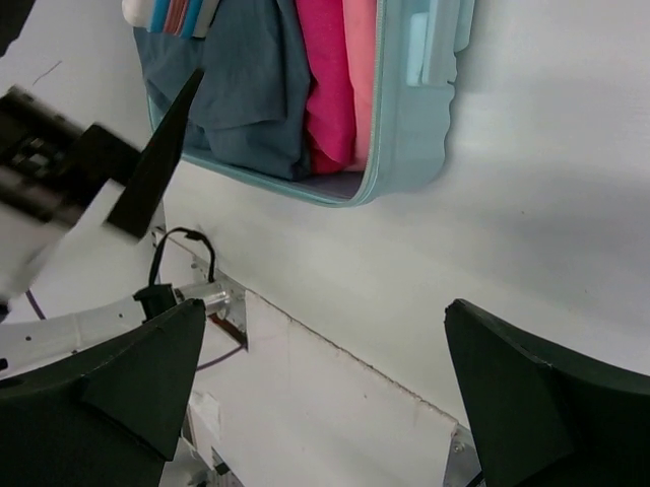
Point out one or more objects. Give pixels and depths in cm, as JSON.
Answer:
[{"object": "pink clothes", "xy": [330, 81], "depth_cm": 31.2}, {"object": "white table", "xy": [488, 223], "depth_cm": 35.0}]

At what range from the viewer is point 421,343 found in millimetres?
435

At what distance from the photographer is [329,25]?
29.3cm

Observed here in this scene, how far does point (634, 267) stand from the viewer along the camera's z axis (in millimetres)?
278

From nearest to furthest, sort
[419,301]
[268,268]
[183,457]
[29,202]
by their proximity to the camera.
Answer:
[29,202]
[419,301]
[268,268]
[183,457]

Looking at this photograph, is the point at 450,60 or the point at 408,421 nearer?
the point at 450,60

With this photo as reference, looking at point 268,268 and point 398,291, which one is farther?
point 268,268

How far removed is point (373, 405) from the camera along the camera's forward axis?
1.654 ft

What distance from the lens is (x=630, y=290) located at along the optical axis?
0.282 m

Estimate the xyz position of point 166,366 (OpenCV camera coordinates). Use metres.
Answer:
(-0.047, 0.033, 0.112)

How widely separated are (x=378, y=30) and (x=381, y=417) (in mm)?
432

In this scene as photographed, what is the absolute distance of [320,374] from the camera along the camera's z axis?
0.578 m

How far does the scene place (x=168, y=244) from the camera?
3.022ft

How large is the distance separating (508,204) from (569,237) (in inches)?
2.11

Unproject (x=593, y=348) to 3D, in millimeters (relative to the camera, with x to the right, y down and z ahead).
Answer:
(203, 78, 308)

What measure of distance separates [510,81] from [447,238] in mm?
145

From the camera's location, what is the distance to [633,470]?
0.201 feet

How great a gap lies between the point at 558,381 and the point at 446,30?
0.851ft
